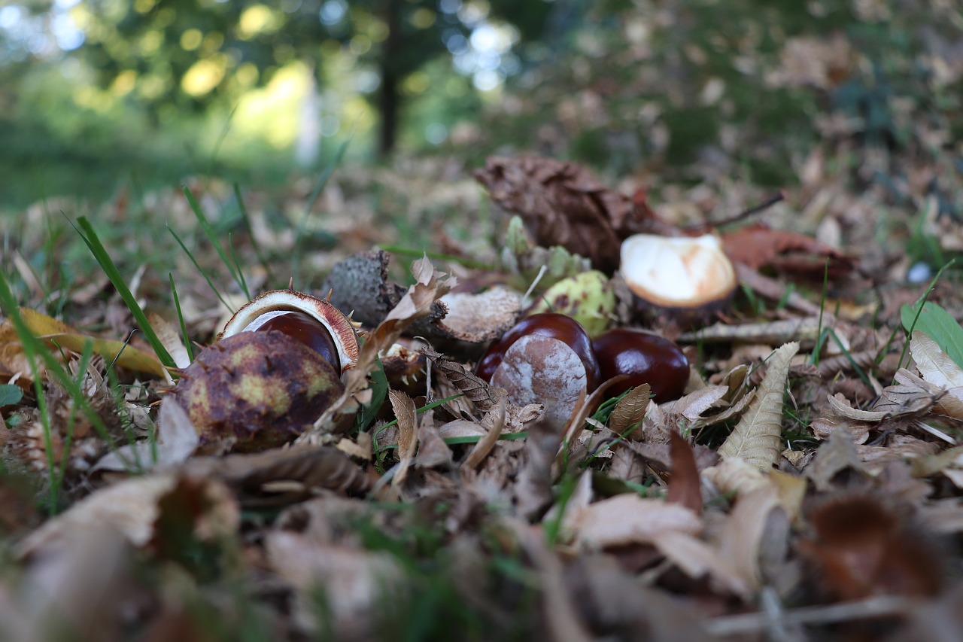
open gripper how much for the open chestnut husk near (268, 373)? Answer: 1.9 in.
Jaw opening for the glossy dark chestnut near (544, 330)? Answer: 1.3 in.
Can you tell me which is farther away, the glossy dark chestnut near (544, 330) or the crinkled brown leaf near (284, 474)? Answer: The glossy dark chestnut.
